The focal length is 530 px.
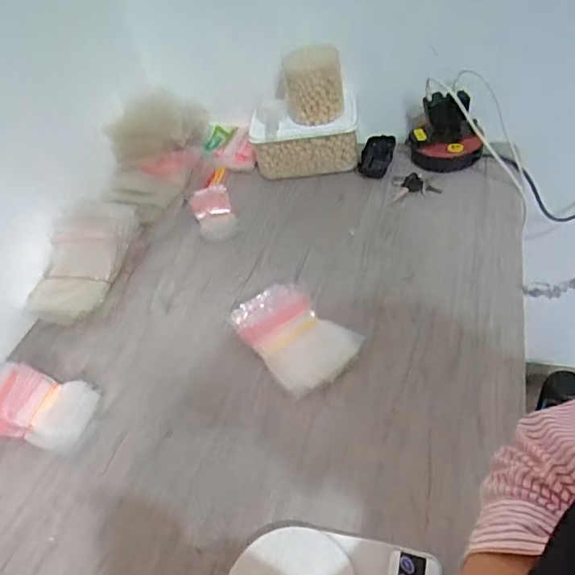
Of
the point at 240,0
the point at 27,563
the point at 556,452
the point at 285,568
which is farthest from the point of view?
the point at 240,0

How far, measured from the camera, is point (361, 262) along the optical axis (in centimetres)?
78.4

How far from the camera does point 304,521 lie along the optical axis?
20.88 inches

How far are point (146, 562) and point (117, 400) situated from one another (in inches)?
8.33

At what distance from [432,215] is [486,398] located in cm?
37.1

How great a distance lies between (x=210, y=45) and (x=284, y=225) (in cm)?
38.2

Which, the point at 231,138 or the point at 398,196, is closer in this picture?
the point at 398,196

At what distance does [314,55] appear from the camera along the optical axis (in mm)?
816

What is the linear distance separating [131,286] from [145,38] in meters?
0.522

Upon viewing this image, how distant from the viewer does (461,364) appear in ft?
2.103

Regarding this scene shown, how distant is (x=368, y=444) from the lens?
574 mm

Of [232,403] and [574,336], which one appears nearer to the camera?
[232,403]

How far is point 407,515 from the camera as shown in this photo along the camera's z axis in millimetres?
512

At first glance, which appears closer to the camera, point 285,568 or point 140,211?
point 285,568

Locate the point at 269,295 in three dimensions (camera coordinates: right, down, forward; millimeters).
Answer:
(-24, 11, 693)

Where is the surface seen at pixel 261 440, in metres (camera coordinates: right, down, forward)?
(-0.029, 0.170, 0.588)

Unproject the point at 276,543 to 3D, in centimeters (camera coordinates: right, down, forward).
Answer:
(-1.0, 23.2, 48.0)

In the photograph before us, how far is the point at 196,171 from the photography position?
37.21 inches

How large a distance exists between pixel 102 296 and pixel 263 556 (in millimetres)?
465

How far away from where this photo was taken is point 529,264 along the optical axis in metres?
1.134

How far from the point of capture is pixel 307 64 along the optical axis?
83.1 cm

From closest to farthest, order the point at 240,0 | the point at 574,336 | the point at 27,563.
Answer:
1. the point at 27,563
2. the point at 240,0
3. the point at 574,336

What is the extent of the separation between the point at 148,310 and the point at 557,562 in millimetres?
662
